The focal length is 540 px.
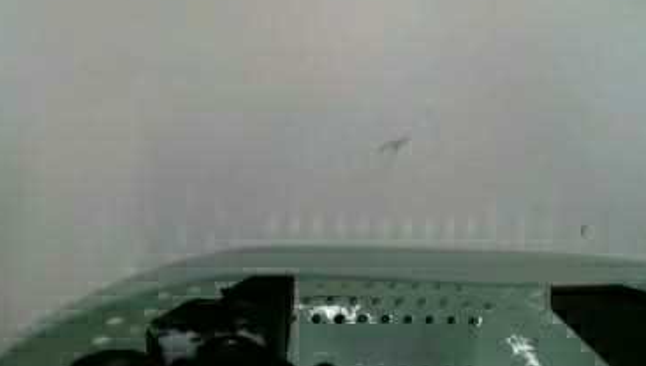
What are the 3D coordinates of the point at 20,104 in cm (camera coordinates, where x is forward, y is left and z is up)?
(19.9, 11.2, 2.9)

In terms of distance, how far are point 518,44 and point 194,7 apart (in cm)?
11.2

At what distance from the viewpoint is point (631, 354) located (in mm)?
133

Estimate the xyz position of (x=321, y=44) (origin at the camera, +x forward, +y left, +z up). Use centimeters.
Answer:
(18.6, 0.1, 4.8)

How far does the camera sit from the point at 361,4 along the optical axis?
0.606ft

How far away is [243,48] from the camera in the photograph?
0.624 ft

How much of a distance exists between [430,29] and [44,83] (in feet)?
0.46

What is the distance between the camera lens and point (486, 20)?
0.601ft

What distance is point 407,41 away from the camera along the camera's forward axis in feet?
0.60

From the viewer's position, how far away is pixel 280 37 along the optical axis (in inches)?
7.39

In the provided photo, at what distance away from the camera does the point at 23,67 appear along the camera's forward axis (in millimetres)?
199

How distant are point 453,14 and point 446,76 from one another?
0.02 m

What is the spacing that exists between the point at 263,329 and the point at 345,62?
0.10 m

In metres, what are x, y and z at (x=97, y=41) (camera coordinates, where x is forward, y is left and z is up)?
(0.196, 0.082, 0.052)

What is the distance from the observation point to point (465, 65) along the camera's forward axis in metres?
0.18

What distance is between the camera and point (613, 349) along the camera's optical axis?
14.1 cm
